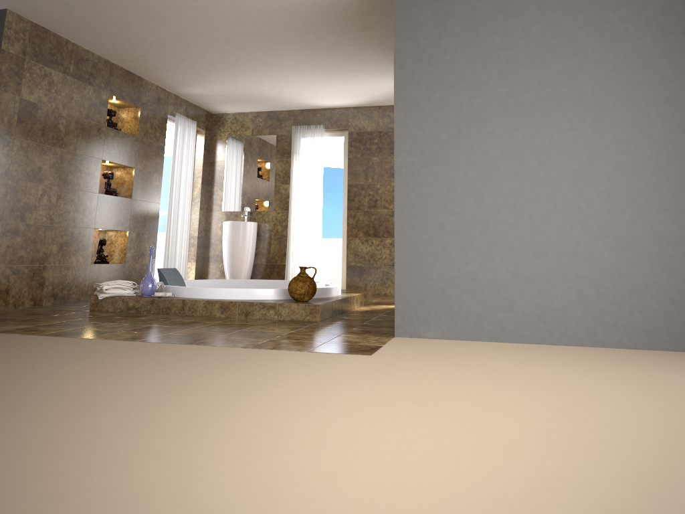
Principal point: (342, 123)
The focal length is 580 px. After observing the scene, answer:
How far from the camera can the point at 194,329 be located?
3754 millimetres

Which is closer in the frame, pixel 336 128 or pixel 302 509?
pixel 302 509

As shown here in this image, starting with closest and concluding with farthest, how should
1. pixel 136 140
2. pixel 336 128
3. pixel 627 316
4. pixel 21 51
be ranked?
pixel 627 316, pixel 21 51, pixel 136 140, pixel 336 128

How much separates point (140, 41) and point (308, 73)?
1.86m

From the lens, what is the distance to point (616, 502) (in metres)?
1.19

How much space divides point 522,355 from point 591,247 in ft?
2.70

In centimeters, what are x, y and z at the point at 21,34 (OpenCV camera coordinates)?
(-283, -79, 508)

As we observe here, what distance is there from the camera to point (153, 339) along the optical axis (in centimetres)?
329

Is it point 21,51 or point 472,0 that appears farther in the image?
point 21,51

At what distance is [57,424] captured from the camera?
5.45 feet

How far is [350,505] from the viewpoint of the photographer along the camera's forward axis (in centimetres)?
116

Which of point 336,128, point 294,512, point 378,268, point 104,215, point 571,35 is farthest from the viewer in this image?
point 336,128

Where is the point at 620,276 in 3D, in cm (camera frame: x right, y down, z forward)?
(160, 88, 334)

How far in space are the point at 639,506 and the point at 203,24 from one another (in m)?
4.76

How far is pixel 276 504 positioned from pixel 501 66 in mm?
3085

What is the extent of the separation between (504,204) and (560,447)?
83.6 inches

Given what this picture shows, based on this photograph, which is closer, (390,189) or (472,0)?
(472,0)

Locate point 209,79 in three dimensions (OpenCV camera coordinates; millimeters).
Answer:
(-1591, -524, 6893)

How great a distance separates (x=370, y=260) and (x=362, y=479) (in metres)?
6.30

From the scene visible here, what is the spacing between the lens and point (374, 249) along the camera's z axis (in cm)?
753

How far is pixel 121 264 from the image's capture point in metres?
6.32

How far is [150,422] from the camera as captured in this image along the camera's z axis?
5.56 ft

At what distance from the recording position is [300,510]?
1.13 metres
